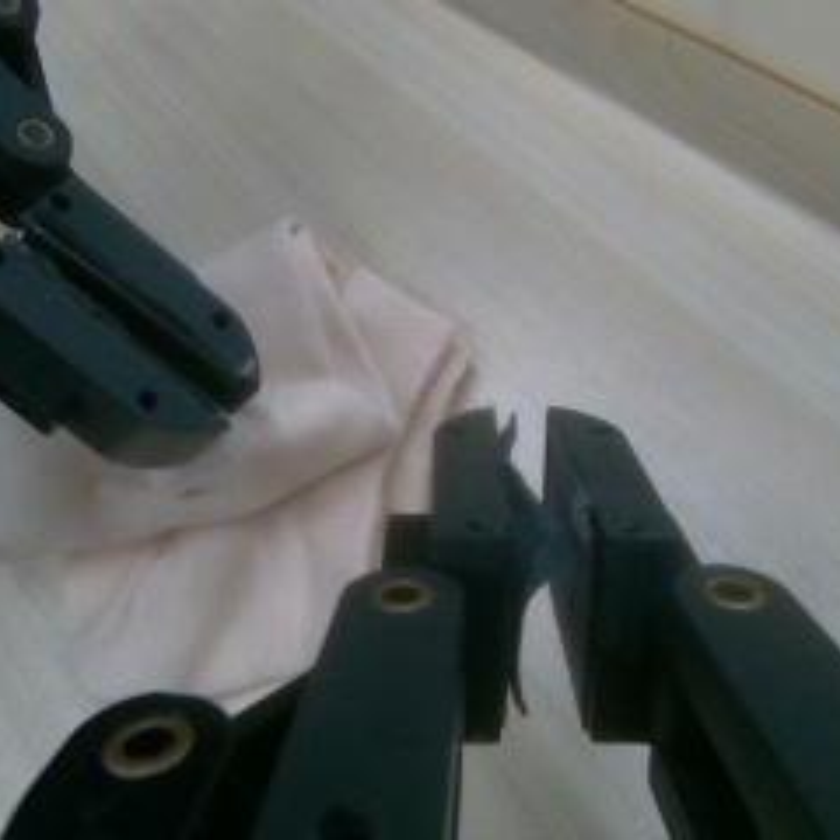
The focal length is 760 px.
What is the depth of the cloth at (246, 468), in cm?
16.7
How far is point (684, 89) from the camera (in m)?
0.20
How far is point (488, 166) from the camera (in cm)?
19.7
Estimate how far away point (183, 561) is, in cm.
16.0
